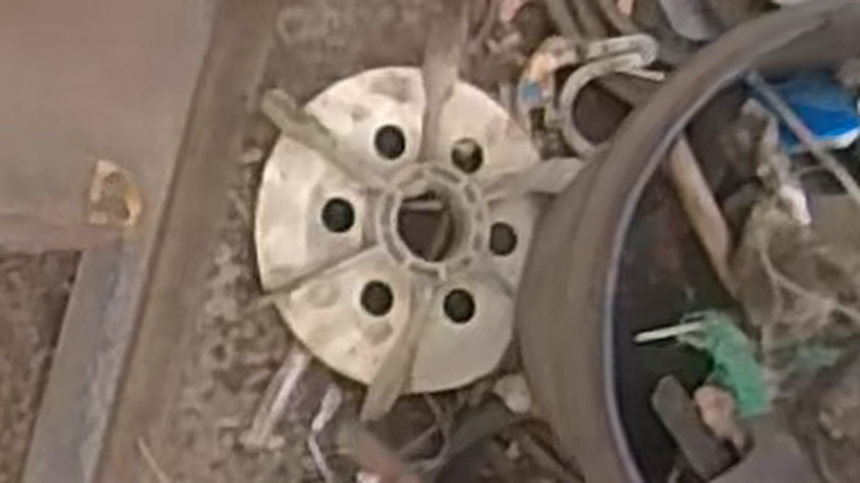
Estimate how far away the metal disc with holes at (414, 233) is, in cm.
95.3
